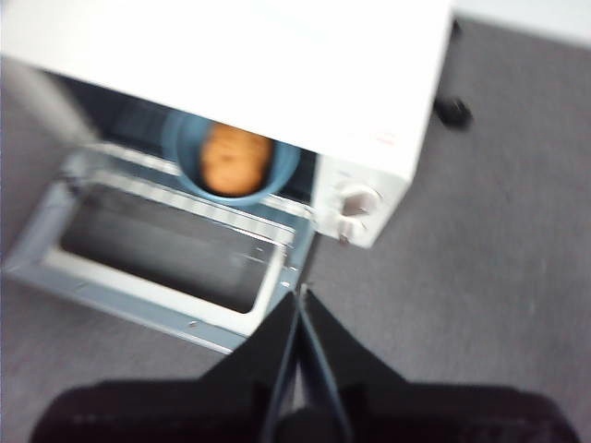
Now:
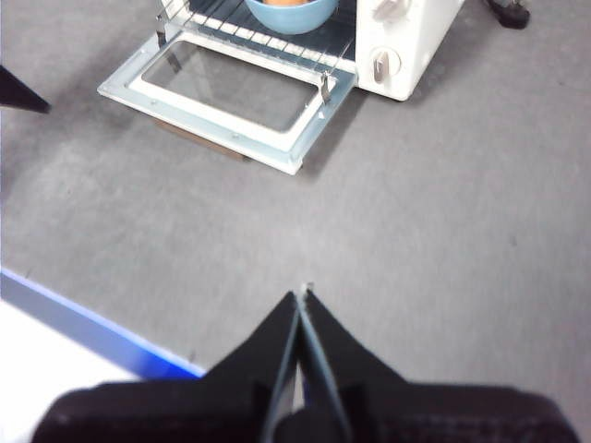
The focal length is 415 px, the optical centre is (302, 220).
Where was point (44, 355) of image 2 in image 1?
out of view
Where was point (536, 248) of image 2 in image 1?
hidden
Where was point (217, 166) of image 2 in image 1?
[170, 342]
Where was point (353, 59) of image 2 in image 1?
[308, 205]
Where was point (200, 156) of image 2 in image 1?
[148, 331]
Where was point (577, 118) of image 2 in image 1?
[527, 241]
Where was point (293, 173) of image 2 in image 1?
hidden
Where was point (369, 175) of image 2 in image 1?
hidden
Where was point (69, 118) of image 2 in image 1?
out of view
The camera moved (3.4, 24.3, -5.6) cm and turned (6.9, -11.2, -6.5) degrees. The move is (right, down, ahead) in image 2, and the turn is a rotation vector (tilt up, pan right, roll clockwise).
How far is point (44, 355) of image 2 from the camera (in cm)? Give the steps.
Same point in image 1: out of view, so can't triangulate
Depth by eye ≈ 41.9 cm
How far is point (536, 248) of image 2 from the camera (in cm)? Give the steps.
Same point in image 1: hidden, so can't triangulate
Depth by eye ≈ 43.0 cm
